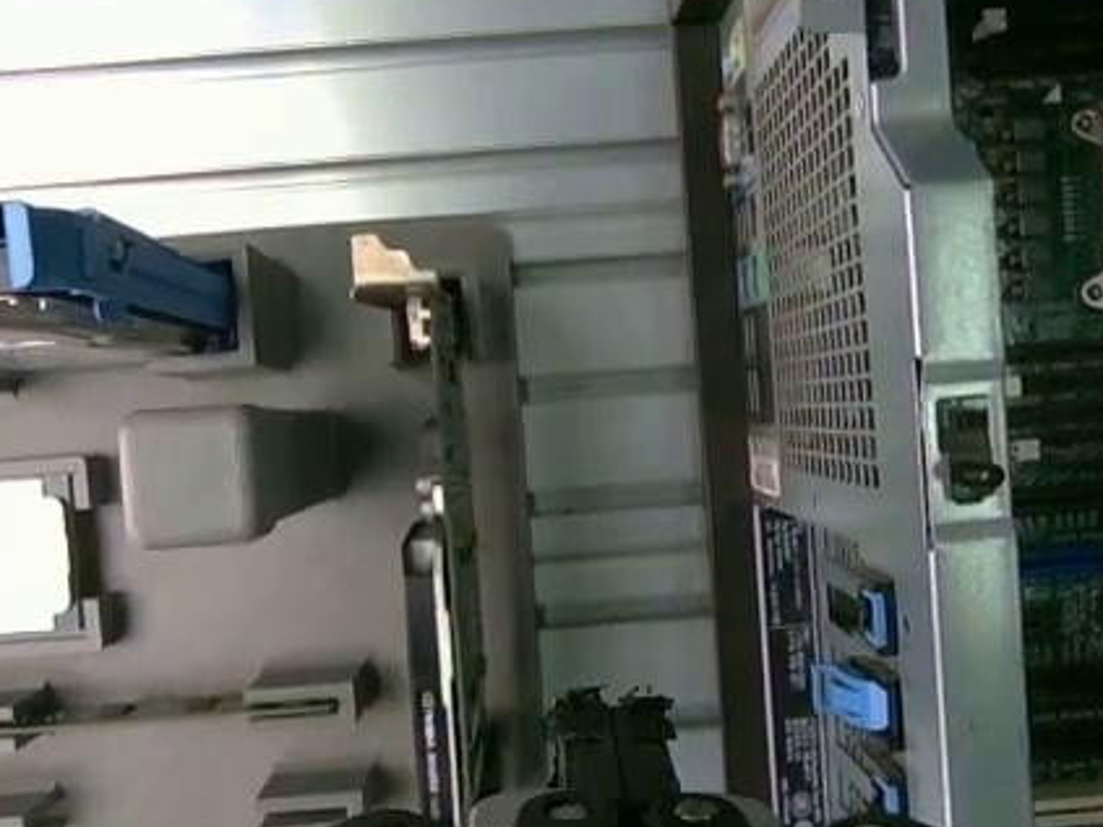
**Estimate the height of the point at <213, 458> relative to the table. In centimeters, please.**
15 centimetres.

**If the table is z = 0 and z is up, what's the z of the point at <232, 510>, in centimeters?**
15 centimetres.

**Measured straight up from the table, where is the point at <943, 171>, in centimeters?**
16 centimetres.

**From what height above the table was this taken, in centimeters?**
35 centimetres.

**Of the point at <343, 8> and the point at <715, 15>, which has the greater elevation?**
The point at <715, 15>.

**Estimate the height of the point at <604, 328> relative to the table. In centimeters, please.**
0 centimetres.

